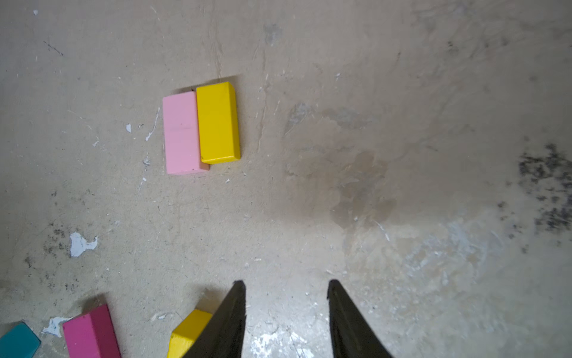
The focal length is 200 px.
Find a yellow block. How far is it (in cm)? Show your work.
Pixel: (215, 96)
Opposite edges: (214, 84), (221, 162)
Size in the image = √((221 − 214)² + (162 − 84)²) = 78 px
Actual size ≈ 5.9 cm
Distance from the camera = focal length × actual size ÷ size in the image = 200 × 5.9 ÷ 78 = 15.1 cm
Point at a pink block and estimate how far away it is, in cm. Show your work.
Pixel: (179, 105)
Opposite edges: (179, 94), (188, 173)
Size in the image = √((188 − 179)² + (173 − 94)²) = 80 px
Actual size ≈ 6.2 cm
Distance from the camera = focal length × actual size ÷ size in the image = 200 × 6.2 ÷ 80 = 15.5 cm
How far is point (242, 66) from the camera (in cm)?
17.5
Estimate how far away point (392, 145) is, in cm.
15.5
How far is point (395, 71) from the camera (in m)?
0.16
